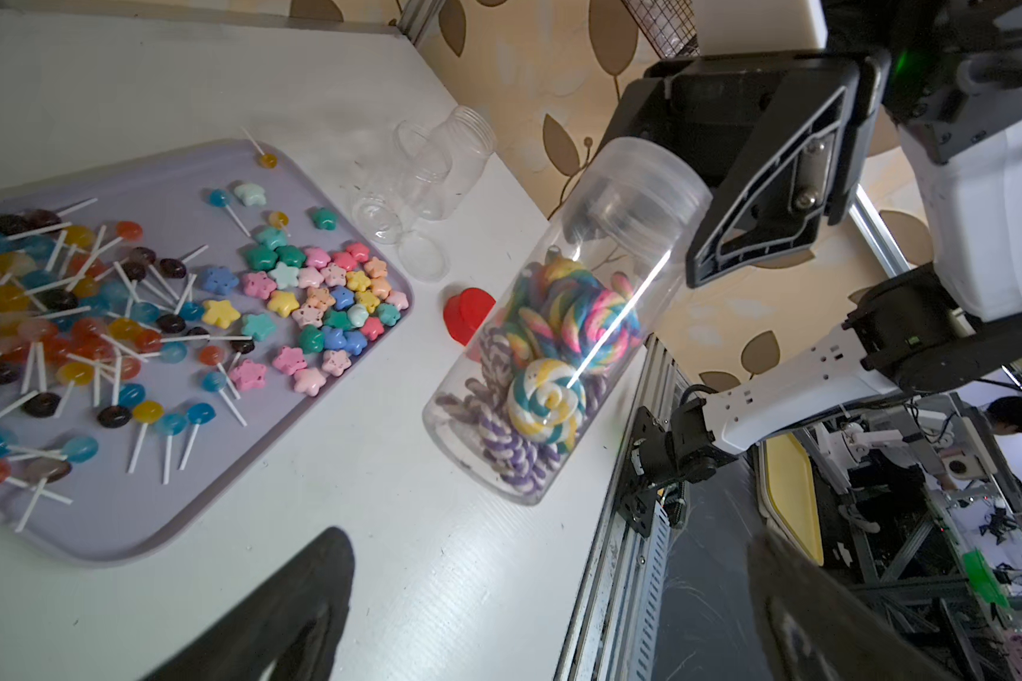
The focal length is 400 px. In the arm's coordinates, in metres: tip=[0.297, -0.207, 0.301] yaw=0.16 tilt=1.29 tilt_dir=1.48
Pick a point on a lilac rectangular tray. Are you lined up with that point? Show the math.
Lilac rectangular tray: pixel (108, 512)
Going straight down, the gripper lands at: (264, 645)
Error right in the image ≈ -0.108 m
Error up in the image ≈ 0.053 m
Image right, in the arm's axes = (cos(yaw), sin(yaw)) = (cos(0.16), sin(0.16)) = (0.987, 0.159)
Image up, in the arm's axes = (-sin(yaw), cos(yaw)) = (-0.159, 0.987)
Move = error right × image right + error up × image up = -0.108 × (0.987, 0.159) + 0.053 × (-0.159, 0.987) = (-0.115, 0.035) m
Target = tip + move = (0.297, -0.207) + (-0.115, 0.035) = (0.182, -0.172) m
Length of the move = √((-0.115)² + 0.035²) = 0.120 m
Lined up (within 0.02 m)? 0.120 ≥ 0.02, so no
